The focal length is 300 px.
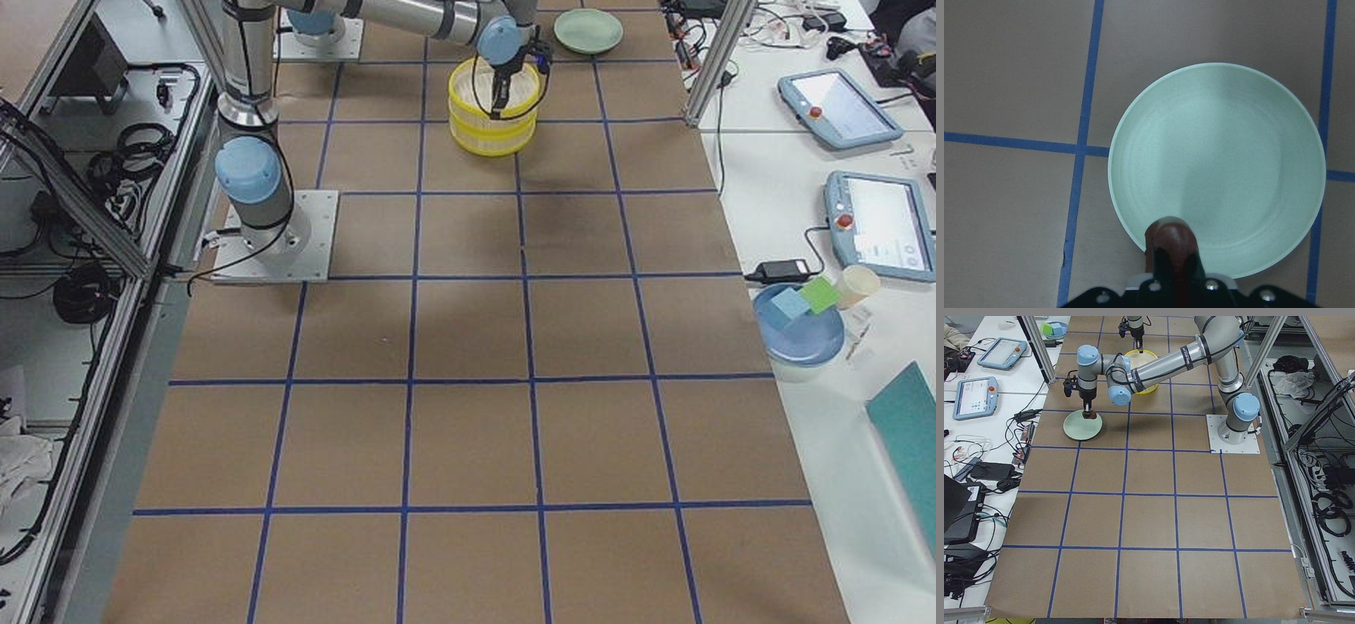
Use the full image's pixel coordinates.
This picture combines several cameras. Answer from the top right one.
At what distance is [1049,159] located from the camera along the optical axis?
0.991 ft

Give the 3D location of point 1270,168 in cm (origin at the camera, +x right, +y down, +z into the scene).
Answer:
(11.5, 1.5, 29.2)

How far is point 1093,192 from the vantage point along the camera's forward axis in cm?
29.9

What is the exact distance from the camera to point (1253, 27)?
305 millimetres

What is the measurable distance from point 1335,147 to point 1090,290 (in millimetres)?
283

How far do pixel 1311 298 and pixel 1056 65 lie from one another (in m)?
0.345

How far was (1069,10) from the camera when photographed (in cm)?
31.1

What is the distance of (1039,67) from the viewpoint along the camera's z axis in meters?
0.308

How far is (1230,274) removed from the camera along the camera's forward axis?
268mm

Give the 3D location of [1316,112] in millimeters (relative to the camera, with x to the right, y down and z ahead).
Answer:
(165, -42, 298)

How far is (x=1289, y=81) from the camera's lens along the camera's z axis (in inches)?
11.83

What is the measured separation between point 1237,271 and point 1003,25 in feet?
1.114

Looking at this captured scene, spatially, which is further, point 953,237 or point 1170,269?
point 953,237

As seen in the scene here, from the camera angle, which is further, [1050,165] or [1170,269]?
[1050,165]

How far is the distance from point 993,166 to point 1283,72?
0.310 m

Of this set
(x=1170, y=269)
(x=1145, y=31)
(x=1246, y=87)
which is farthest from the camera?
(x=1145, y=31)

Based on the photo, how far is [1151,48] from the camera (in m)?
0.306
